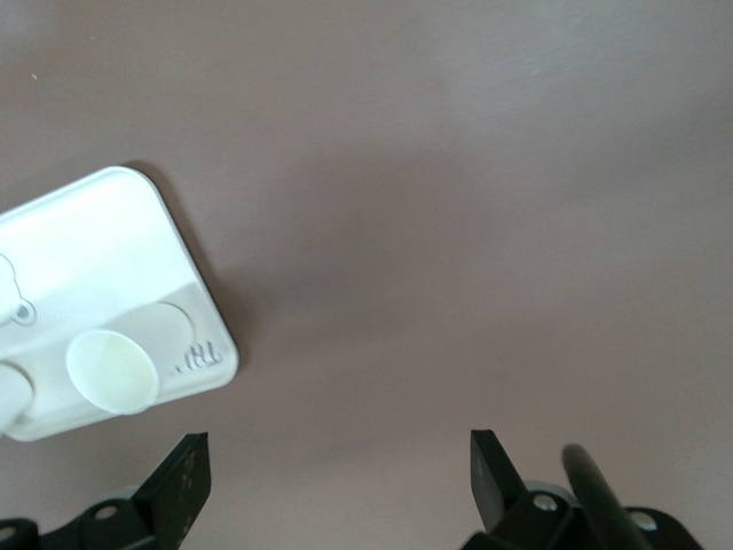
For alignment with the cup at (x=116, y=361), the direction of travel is left.
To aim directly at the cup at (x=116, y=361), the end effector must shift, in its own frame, down.
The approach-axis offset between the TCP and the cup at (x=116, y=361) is 0.19 m.
